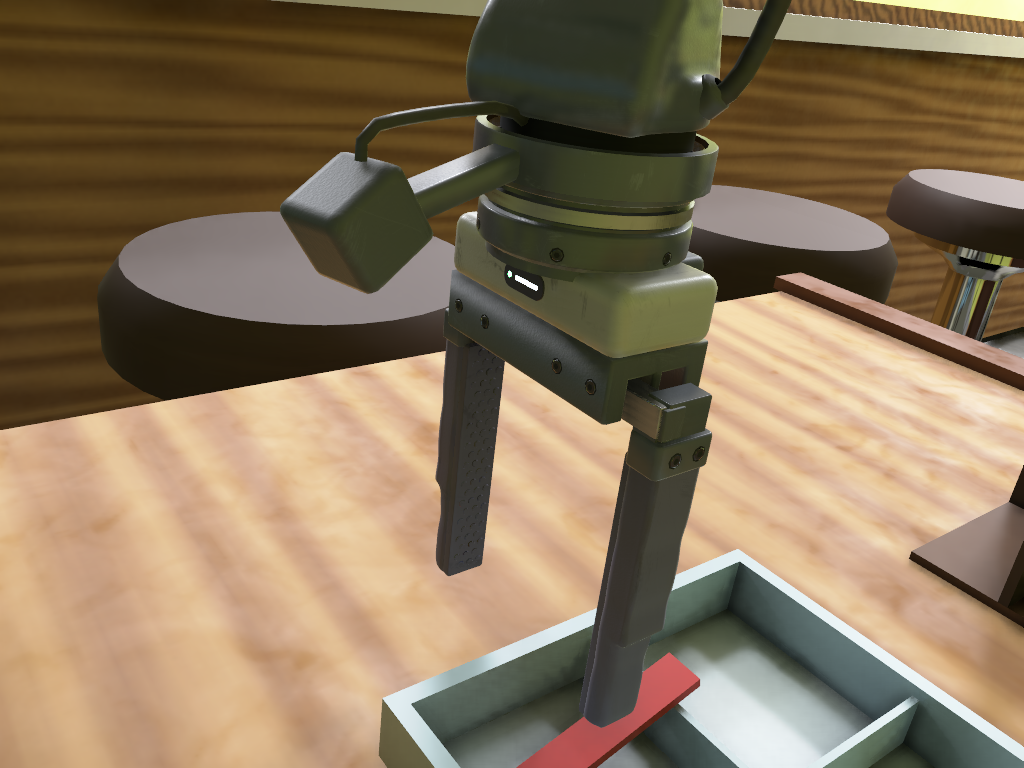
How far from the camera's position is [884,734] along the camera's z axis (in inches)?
13.24

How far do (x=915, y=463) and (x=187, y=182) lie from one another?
1.08m

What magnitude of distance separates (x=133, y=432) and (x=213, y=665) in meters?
0.20

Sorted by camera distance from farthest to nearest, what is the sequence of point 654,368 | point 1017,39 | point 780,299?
point 1017,39, point 780,299, point 654,368

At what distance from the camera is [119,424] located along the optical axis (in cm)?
51.9

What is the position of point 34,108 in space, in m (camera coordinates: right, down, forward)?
(-0.609, -0.351, 1.150)

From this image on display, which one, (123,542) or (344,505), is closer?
(123,542)

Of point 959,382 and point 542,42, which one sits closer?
point 542,42

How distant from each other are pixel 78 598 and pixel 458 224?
24.0 centimetres

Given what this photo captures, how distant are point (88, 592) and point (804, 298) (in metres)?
0.69

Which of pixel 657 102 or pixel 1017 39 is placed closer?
pixel 657 102

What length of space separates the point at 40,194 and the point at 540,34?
116.7cm

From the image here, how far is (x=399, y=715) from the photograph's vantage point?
30.4 centimetres

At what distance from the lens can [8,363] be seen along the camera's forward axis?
125.6 cm

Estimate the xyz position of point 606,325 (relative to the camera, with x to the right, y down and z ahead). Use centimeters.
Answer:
(2.5, -1.6, 24.0)

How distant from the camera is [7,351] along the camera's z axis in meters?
1.25

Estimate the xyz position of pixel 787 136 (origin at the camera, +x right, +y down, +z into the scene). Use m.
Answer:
(0.632, -0.568, 2.067)

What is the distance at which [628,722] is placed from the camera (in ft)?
1.05

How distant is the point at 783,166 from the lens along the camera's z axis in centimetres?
210.3

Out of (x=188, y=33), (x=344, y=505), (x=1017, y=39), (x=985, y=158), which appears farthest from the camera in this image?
(x=985, y=158)

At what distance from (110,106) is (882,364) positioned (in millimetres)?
1021

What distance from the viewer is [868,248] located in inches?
46.07

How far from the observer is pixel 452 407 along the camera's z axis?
332 millimetres
